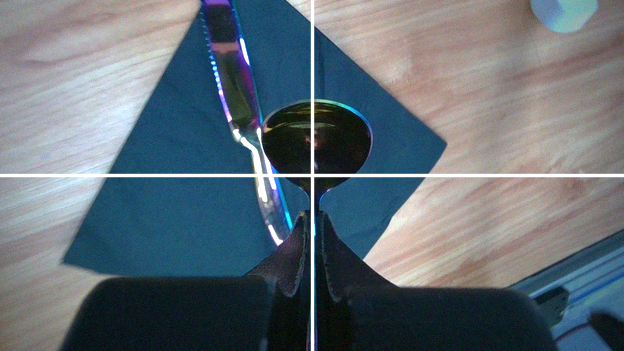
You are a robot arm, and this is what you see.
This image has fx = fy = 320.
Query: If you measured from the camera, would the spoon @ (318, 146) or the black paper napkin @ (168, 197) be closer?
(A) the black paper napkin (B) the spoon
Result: (B) the spoon
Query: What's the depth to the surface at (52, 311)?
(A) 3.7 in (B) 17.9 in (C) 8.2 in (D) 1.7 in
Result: (C) 8.2 in
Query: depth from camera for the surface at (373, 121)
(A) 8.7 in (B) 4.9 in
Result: (A) 8.7 in
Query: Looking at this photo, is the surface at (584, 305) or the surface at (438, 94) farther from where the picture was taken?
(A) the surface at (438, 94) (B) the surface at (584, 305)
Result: (B) the surface at (584, 305)
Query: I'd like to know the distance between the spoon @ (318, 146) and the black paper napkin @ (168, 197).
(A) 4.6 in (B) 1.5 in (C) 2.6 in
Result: (A) 4.6 in
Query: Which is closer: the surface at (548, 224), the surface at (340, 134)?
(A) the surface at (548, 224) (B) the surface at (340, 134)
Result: (B) the surface at (340, 134)
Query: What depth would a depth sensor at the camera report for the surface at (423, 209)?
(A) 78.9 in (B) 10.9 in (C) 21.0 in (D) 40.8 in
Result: (B) 10.9 in
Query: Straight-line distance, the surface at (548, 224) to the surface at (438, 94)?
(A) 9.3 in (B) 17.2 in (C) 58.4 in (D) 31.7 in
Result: (A) 9.3 in
